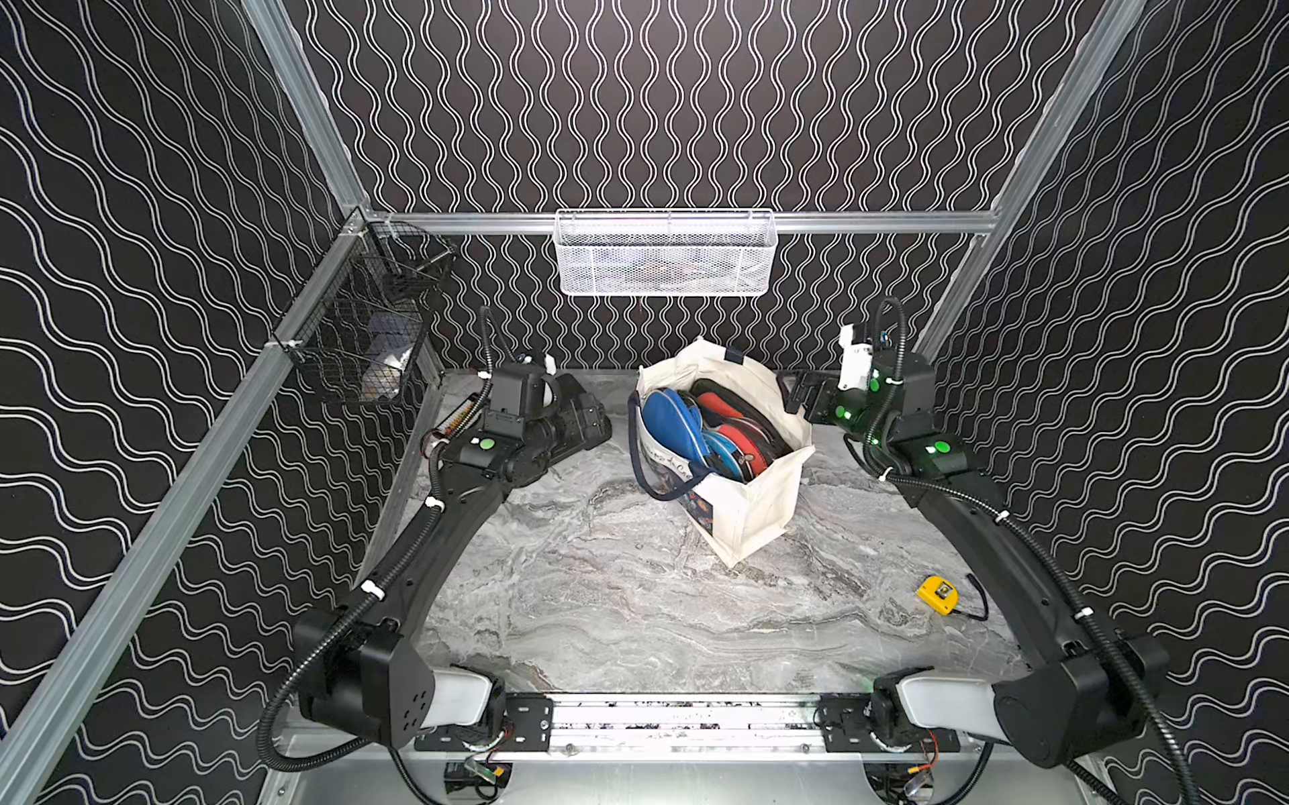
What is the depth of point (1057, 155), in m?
0.833
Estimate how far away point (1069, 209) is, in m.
0.801
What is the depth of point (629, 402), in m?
0.857
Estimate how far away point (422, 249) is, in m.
1.018
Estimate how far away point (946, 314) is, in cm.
110.0
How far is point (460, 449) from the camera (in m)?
0.555
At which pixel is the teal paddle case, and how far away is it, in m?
(724, 460), 0.848 m
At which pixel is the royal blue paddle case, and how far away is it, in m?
(669, 413), 0.859 m
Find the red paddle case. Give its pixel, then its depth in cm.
(755, 435), 88.3 cm
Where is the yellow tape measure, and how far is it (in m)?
(934, 594), 0.853 m
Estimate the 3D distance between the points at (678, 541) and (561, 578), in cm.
22.7
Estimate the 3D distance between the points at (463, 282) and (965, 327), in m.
1.083
